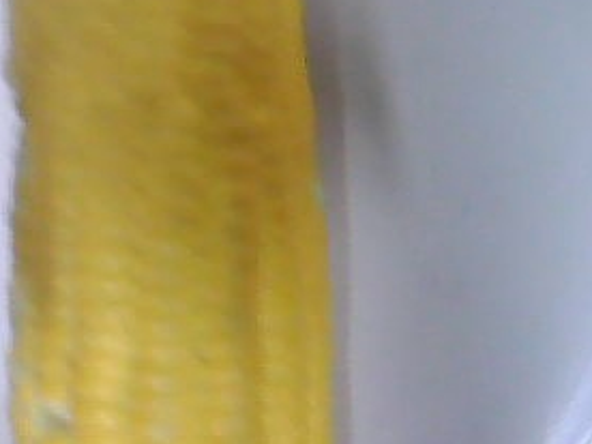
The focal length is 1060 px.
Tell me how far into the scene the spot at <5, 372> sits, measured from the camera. About 207 millimetres.
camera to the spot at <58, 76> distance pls About 148 millimetres.
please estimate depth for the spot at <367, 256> About 188 millimetres.
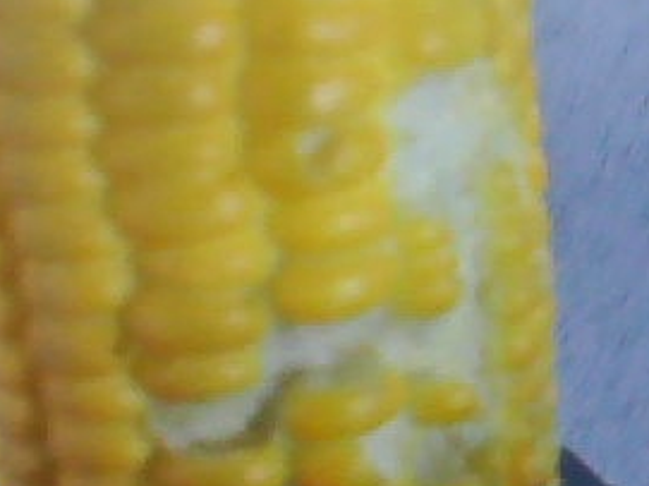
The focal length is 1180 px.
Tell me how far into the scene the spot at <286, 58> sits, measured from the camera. About 77 millimetres.
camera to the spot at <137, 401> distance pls About 83 millimetres.
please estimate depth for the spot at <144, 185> About 78 millimetres.
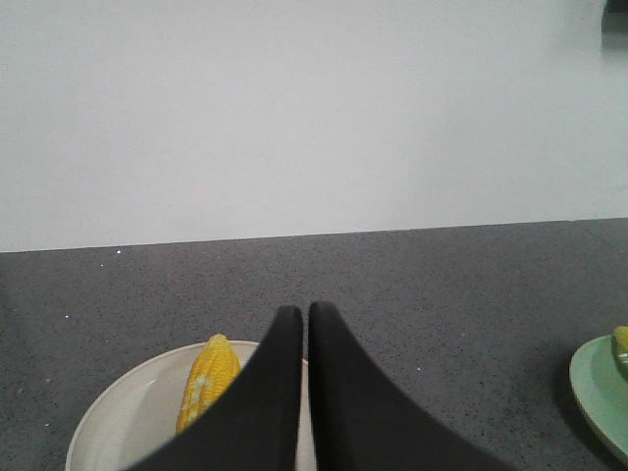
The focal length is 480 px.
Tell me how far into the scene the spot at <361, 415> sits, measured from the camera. About 67 millimetres.
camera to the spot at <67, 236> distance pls About 646 millimetres.
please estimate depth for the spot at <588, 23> About 654 millimetres.
